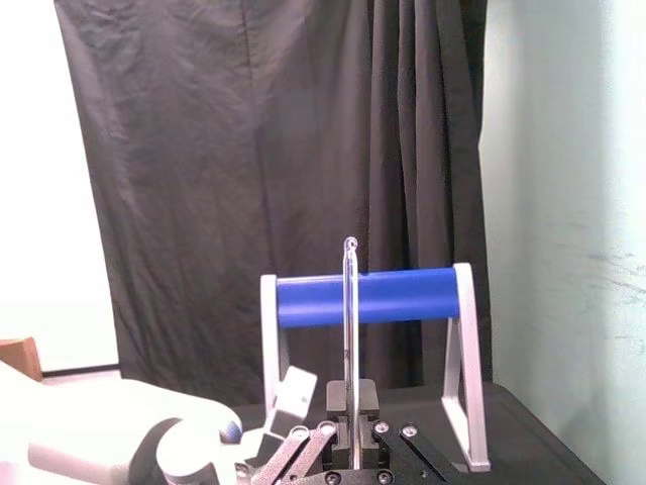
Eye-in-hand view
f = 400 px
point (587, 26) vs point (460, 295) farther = Point (587, 26).
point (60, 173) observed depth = 152.2 cm.
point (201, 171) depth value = 130.8 cm.
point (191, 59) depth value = 126.0 cm.
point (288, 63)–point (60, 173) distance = 101.0 cm.
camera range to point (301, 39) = 116.5 cm.
